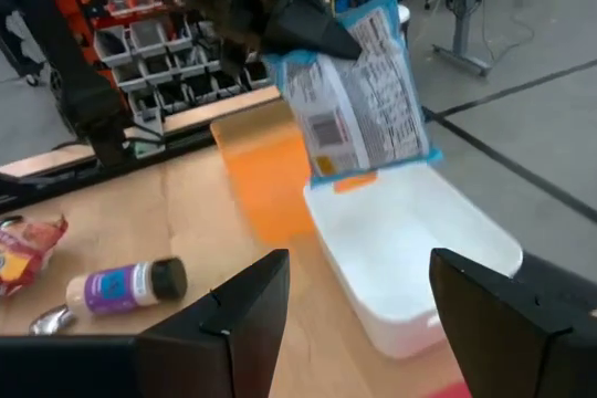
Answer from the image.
Relative to the gripper, how far over to the left or right is the white bin seen at (412, 254)?
=> right: 8.9 centimeters
